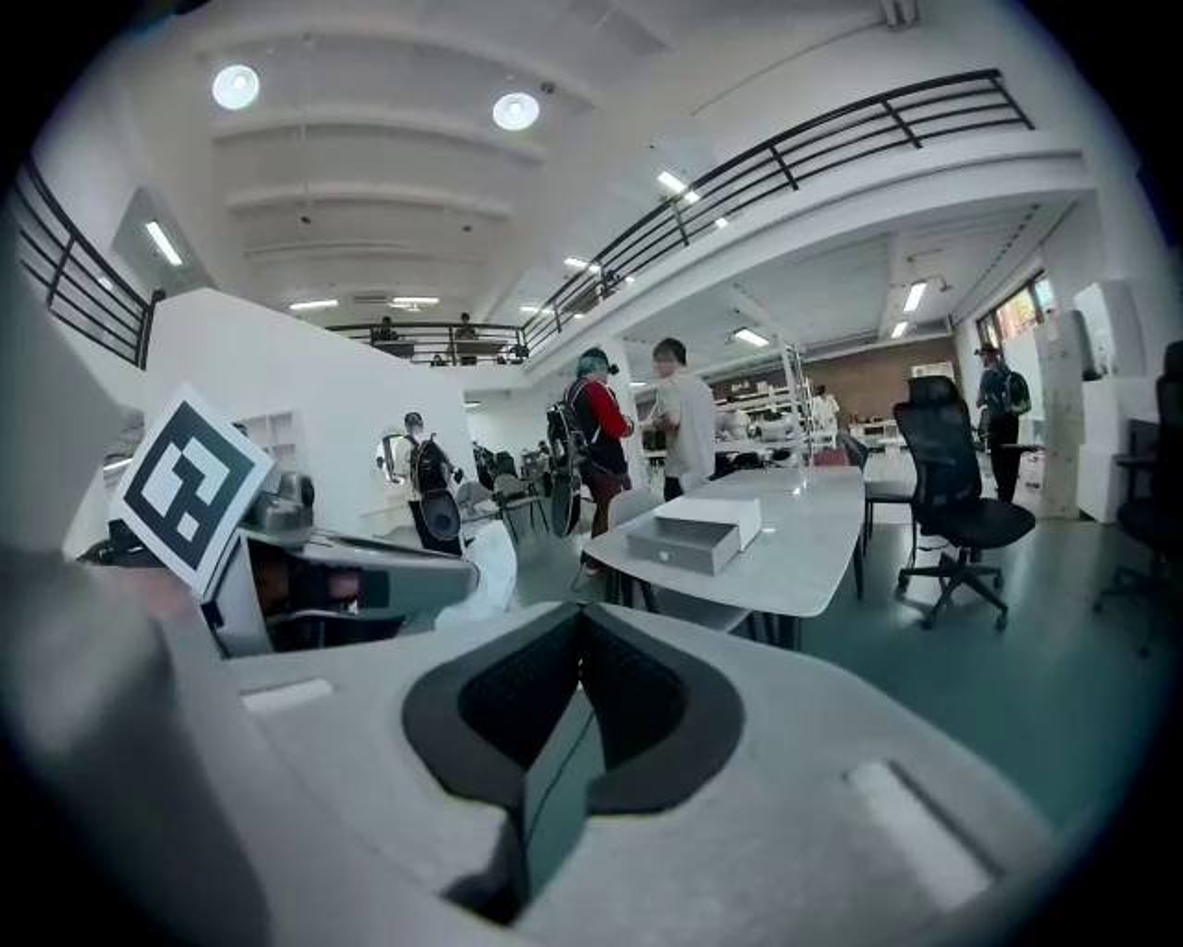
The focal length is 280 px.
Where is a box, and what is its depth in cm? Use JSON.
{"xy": [692, 548], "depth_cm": 52.8}
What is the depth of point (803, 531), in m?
0.570
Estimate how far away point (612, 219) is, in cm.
388.9
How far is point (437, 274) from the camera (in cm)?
542.6
